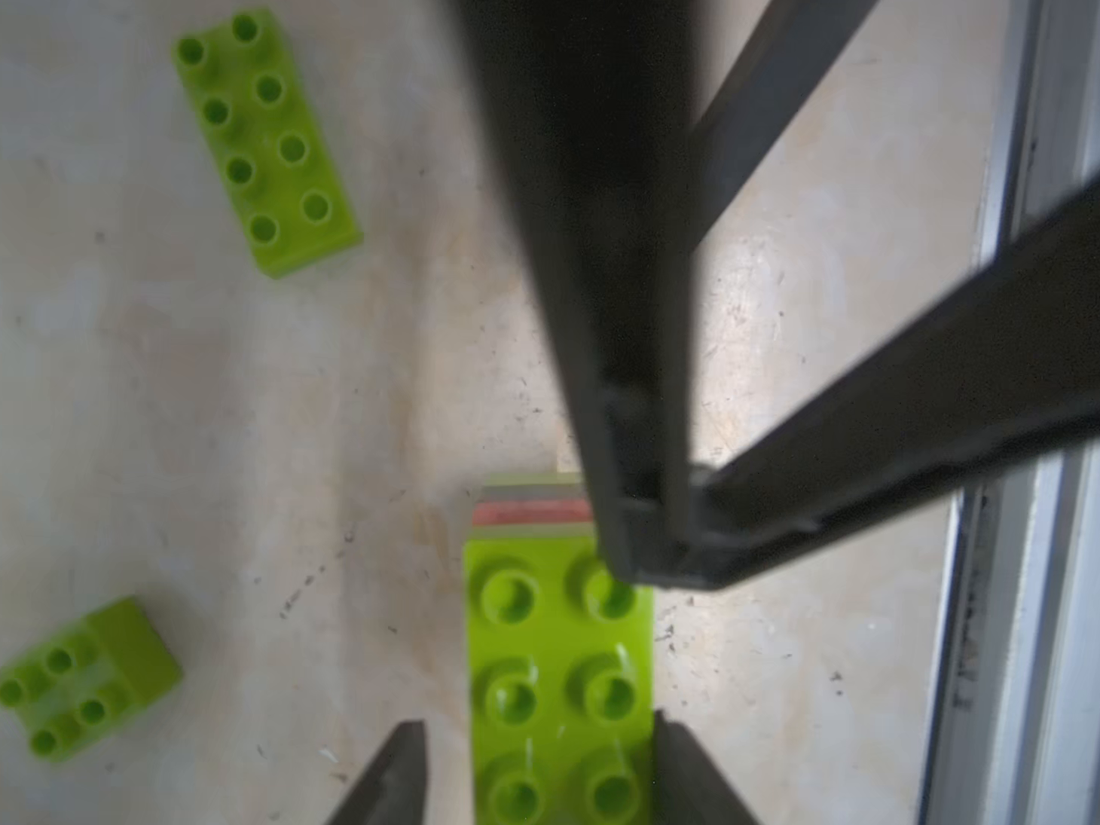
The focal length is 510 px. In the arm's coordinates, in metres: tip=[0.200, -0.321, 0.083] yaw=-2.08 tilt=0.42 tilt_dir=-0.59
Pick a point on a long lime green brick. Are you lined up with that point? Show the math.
Long lime green brick: at (234, 62)
Going straight down, the gripper lands at: (527, 732)
Error right in the picture ≈ -0.078 m
Error up in the picture ≈ 0.146 m
Picture right, in the arm's axes = (cos(yaw), sin(yaw)) = (cos(-2.08), sin(-2.08)) = (-0.487, -0.873)
Picture up, in the arm's axes = (-sin(yaw), cos(yaw)) = (0.873, -0.487)
Move = error right × picture right + error up × picture up = -0.078 × (-0.487, -0.873) + 0.146 × (0.873, -0.487) = (0.165, -0.003) m
Goal = tip + move = (0.200, -0.321) + (0.165, -0.003) = (0.365, -0.324) m
Distance to move = √(0.165² + (-0.003)²) = 0.165 m
Lined up (within 0.02 m)? 0.165 ≥ 0.02, so no
